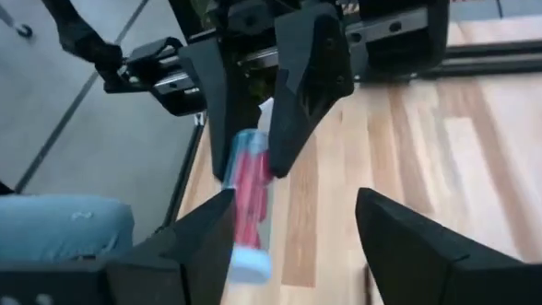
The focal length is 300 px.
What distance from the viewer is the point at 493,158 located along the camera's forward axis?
46.5cm

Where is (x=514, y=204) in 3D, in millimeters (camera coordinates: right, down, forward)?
(342, 72, 421)

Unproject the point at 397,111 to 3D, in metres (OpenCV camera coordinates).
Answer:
(0.232, -0.076, 0.552)

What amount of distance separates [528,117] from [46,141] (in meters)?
2.195

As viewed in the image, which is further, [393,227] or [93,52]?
[93,52]

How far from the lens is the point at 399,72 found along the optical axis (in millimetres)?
173

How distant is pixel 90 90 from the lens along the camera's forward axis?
2049mm

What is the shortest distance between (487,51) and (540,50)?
0.287 feet

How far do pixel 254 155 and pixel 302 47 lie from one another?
0.057 metres

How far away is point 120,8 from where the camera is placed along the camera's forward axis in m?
2.508

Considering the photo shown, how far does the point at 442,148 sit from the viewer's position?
0.491m

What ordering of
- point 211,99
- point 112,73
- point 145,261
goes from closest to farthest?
point 145,261, point 211,99, point 112,73

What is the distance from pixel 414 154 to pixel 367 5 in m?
0.397

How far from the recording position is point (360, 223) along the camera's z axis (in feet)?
0.334

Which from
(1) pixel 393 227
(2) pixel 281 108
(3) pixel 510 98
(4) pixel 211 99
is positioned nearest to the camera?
(1) pixel 393 227

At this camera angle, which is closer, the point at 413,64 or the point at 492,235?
the point at 413,64

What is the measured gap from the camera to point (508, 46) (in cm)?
57.2

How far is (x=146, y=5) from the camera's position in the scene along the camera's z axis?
2.590 metres

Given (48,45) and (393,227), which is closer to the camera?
(393,227)

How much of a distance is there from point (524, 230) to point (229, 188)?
18.22 inches

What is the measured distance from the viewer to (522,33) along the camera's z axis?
604mm

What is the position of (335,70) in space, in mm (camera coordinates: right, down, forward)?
(34, -43, 159)

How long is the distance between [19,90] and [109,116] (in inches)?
34.45
